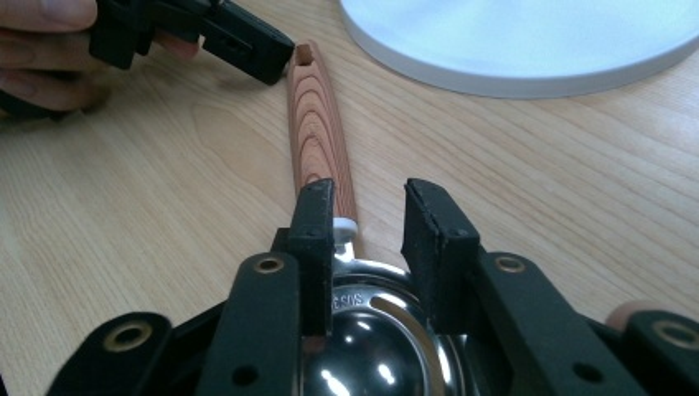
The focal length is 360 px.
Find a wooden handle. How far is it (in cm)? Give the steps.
Location: (319, 150)
Endpoints: (290, 137), (342, 129)
Span in the image = sqrt((342 - 290)**2 + (137 - 129)**2) = 53 px
Real span ~ 2.3 cm
Distance from the camera = focal length * real span / span in the image = 360 * 2.3 / 53 = 15.6 cm
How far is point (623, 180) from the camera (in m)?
0.14
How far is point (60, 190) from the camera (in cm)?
17.8
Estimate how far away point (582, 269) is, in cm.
12.2
